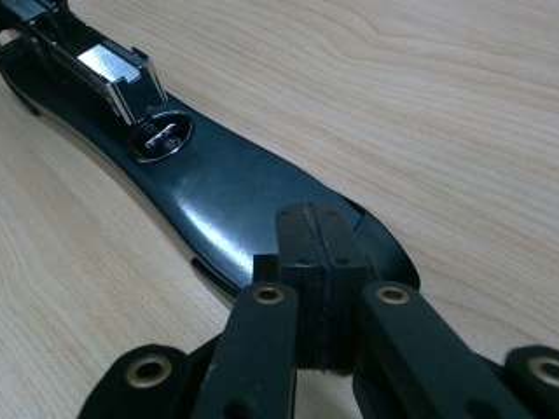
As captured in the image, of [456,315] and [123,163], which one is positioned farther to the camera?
[123,163]

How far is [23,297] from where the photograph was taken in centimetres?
13.4

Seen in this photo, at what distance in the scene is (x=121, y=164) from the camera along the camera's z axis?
0.146 meters

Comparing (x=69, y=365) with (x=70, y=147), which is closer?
(x=69, y=365)

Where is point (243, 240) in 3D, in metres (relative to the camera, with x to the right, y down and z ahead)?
(-0.012, 0.010, 0.122)

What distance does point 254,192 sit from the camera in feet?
0.432

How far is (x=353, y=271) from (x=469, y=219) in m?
0.078

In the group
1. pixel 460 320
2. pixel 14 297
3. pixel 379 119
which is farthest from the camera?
pixel 379 119

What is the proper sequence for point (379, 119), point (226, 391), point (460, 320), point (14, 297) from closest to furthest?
point (226, 391), point (460, 320), point (14, 297), point (379, 119)

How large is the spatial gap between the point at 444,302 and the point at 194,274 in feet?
0.268

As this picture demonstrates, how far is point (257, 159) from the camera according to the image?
140mm

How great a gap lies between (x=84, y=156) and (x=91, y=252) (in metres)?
0.053

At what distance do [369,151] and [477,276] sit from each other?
0.204 feet

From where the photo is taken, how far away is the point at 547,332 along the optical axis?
109 millimetres

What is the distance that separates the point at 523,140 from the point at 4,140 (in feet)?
0.769

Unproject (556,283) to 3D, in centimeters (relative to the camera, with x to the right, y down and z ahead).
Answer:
(8.5, 2.3, 11.7)

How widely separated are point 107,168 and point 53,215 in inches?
1.15

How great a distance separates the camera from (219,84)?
0.190m

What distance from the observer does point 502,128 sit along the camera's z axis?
6.05 inches

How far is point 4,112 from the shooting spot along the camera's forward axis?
197mm

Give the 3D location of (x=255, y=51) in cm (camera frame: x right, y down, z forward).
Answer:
(-1.3, -8.4, 20.2)

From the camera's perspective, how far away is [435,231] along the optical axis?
0.131 metres

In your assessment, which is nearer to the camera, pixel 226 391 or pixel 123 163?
pixel 226 391
